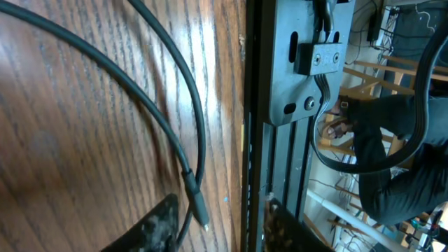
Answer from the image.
Check the distance from my fingertips to the joined connector near [194, 196]. [centimeters] Use a full sentence. Answer: The gap between the jaw tips and the joined connector near [194, 196] is about 3.9 centimeters.
